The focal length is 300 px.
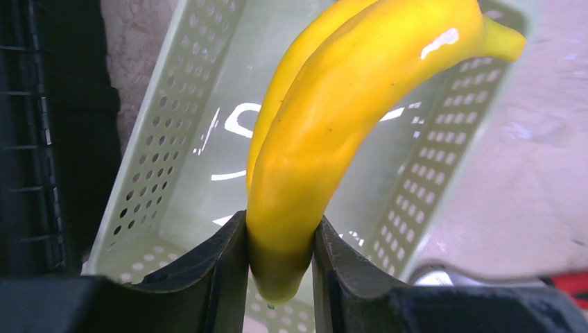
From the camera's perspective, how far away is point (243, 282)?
124 mm

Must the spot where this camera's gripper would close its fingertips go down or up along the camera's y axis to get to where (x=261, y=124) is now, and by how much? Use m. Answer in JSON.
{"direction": "up", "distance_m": 0.043}

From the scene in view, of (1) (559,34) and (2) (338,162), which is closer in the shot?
(2) (338,162)

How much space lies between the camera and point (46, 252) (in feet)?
0.609

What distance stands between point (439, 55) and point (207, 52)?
0.197 meters

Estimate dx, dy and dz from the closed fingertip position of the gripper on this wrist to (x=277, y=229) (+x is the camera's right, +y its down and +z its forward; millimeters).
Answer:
(-1, -1, -36)

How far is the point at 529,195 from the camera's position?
267 mm

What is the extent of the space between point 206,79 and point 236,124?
47mm

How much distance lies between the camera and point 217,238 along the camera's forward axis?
0.104 metres

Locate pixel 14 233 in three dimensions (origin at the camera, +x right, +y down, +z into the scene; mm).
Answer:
(-165, 38, 172)

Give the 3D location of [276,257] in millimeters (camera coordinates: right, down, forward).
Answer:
(-9, 36, 122)

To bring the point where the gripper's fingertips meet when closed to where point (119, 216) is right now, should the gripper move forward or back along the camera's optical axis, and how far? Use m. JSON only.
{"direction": "forward", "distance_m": 0.071}

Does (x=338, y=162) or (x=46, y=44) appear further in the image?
(x=46, y=44)

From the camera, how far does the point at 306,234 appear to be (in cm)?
11.7

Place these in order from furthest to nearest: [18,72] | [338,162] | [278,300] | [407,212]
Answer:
[407,212] > [18,72] > [278,300] > [338,162]

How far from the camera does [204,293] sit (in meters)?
0.072

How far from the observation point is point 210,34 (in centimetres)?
23.3

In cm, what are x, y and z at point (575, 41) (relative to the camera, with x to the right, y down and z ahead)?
(23.2, -10.6, 24.9)

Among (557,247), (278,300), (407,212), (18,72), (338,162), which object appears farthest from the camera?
(557,247)

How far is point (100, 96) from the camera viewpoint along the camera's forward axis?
9.92 inches

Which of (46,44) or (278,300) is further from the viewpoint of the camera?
(46,44)

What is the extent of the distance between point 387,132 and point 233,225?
0.192m

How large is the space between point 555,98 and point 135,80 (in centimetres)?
37.8

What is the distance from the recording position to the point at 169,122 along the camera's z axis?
0.230m

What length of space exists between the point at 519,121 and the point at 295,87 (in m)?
0.254

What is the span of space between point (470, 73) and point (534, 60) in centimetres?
8.1

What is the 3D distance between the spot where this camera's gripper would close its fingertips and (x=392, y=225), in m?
0.133
